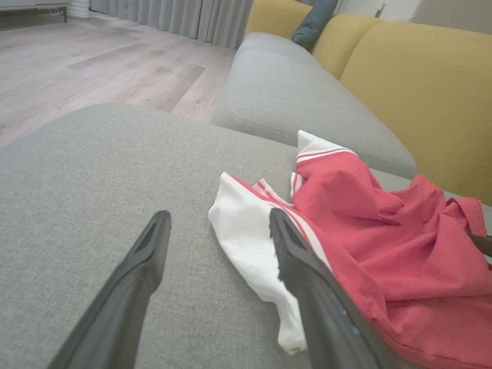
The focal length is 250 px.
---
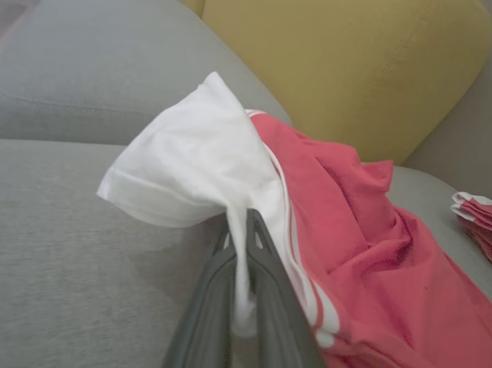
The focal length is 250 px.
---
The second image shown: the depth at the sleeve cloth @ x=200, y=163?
roughly 11.5 cm
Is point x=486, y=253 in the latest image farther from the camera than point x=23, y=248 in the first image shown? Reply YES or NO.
YES
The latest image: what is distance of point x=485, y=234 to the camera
roughly 31.5 cm
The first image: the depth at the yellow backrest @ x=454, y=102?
roughly 71.0 cm
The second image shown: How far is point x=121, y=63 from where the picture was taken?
roughly 42.4 cm
